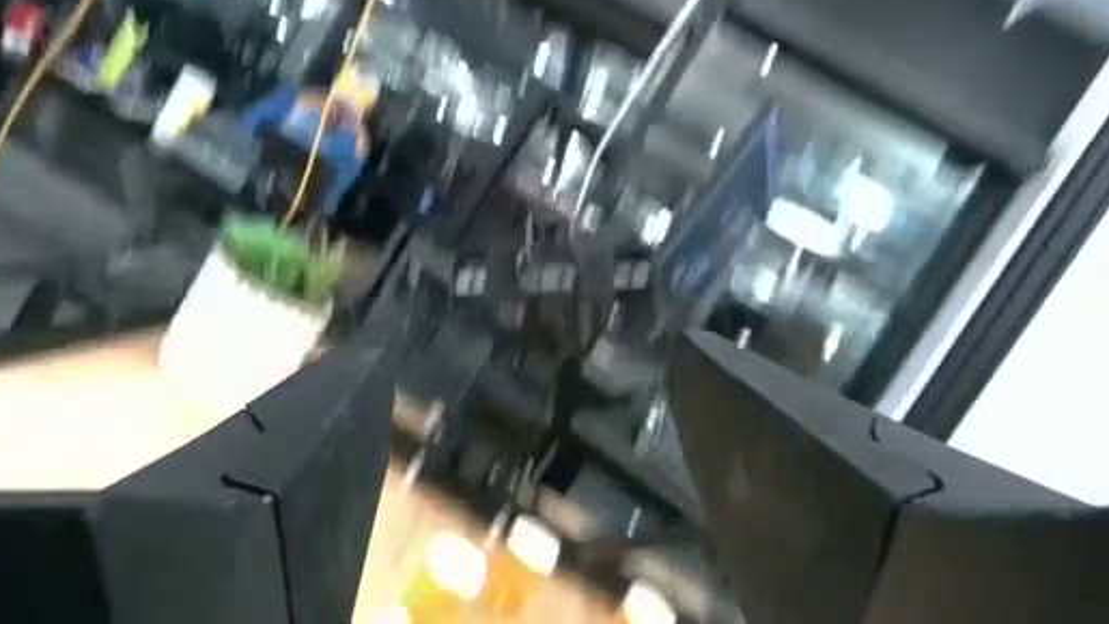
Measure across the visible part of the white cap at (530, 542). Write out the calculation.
Real size: about 4.7 cm
Endpoints: (511, 533), (557, 556)
Apparent size = sqrt((557 - 511)^2 + (556 - 533)^2) = 51 px
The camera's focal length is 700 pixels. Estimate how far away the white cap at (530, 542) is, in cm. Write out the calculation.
Depth = focal length * real size / apparent size = 700 * 4.7 / 51 = 64.5 cm
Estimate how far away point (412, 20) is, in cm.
273.8
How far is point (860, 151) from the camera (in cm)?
262.5
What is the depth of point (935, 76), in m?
2.487
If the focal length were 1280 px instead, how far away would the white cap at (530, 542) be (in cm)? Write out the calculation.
Depth = focal length * real size / apparent size = 1280 * 4.7 / 51 = 118.0 cm
